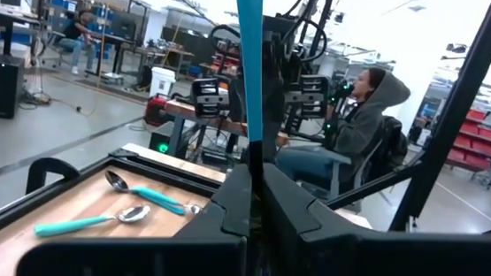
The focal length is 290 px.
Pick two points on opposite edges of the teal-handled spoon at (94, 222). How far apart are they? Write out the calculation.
True size ~ 19.2 cm
Opposite edges: (35, 233), (149, 212)
Apparent size = sqrt((149 - 35)**2 + (233 - 212)**2) = 116 px
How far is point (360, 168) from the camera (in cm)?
175.3
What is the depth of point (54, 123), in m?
3.219
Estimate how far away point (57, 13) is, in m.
4.865
